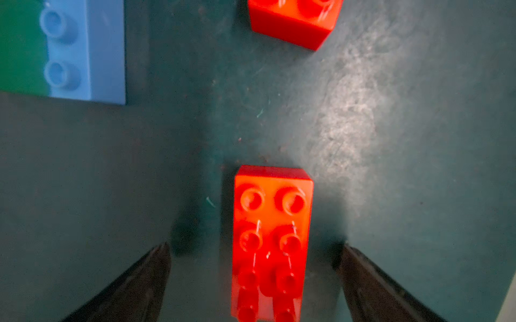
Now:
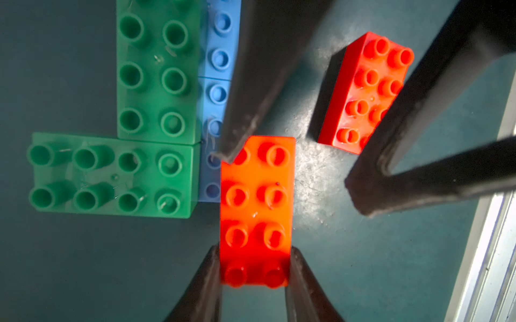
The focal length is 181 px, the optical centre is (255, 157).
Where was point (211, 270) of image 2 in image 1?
moved
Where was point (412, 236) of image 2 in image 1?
[425, 196]
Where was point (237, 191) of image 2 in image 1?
moved
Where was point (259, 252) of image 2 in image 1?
moved
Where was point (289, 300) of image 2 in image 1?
moved
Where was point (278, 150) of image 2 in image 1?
moved
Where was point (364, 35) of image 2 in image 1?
moved
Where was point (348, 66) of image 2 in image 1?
moved
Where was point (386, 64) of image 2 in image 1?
moved
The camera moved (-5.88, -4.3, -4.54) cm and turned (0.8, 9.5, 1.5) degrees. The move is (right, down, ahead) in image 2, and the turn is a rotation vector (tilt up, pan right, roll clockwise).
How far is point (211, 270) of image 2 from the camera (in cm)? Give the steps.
In image 1: it moved, so can't triangulate
Estimated depth ≈ 7.0 cm
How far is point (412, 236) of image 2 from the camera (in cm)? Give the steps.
In image 1: (425, 196)
Lens distortion: small
Corrected for the turn = (425, 196) rotated by (-0.8, -9.5, -1.5) degrees = (377, 190)
Shift in y = 190 - 236 = -46 px
Pixels from centre = 190 - 157 = 33 px
Depth = (focal length * move down - pixels from centre * move ahead) / shift = (181 * (-4.3) - 33 * (-4.54)) / (-46) = (-778.3 - (-149.82)) / (-46) = -628.48 / (-46) = 13.7 cm
